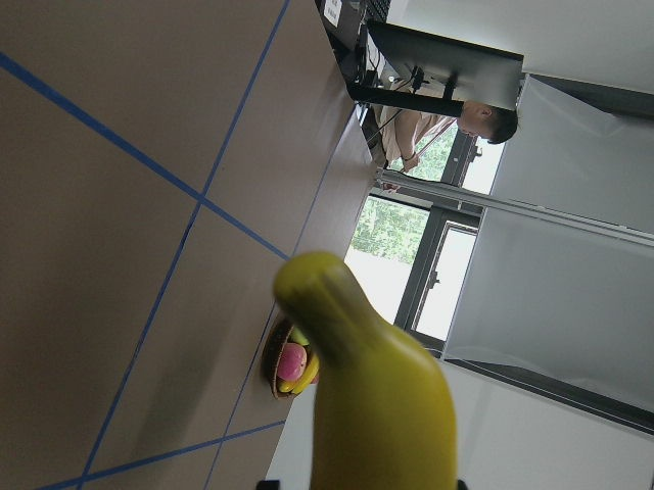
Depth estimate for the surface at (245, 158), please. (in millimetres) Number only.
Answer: 748
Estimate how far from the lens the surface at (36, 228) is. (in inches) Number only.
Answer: 17.5
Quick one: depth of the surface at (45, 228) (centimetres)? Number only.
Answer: 45.3
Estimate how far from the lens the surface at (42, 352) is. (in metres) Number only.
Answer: 0.492
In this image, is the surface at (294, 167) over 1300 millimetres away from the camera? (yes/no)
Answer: no
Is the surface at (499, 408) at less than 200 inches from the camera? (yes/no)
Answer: yes
